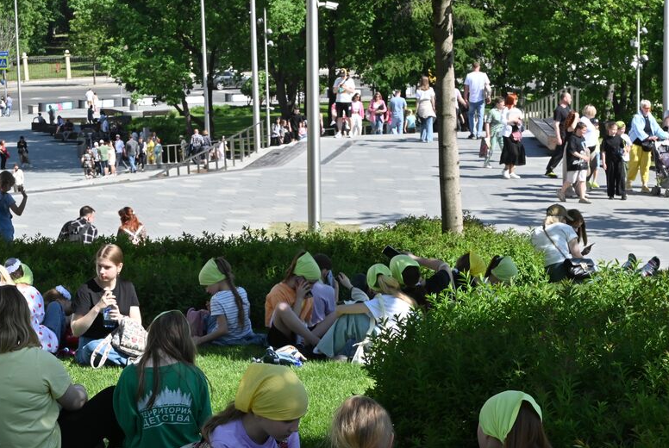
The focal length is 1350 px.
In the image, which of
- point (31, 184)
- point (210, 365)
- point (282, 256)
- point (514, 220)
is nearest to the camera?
point (210, 365)

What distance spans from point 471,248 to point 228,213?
11524 millimetres

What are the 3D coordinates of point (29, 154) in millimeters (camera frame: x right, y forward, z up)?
(-13597, 59806, 3108)

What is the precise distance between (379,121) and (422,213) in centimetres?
1791

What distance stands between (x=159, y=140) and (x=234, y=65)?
5210mm

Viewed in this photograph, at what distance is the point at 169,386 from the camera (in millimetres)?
7185

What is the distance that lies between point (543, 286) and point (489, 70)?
1985 inches

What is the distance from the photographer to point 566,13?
46.7 m

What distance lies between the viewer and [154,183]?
3033 cm

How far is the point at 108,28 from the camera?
62111 millimetres

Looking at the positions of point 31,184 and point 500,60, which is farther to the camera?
point 500,60

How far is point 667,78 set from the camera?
3729 centimetres

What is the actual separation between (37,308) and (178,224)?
12.2 metres

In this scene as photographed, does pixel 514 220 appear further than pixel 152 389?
Yes

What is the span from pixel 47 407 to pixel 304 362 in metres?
4.09

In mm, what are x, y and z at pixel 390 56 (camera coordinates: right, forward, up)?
(2269, 55156, 6776)

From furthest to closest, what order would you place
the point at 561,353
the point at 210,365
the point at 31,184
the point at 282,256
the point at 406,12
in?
the point at 406,12, the point at 31,184, the point at 282,256, the point at 210,365, the point at 561,353

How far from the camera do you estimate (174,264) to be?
1326 centimetres

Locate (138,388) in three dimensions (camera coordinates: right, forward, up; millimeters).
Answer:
(-1061, 7244, -893)

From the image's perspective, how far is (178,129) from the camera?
210 ft

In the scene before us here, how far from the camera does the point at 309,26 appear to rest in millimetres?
19314

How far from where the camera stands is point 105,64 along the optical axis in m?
59.1

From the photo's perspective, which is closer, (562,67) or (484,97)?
(484,97)
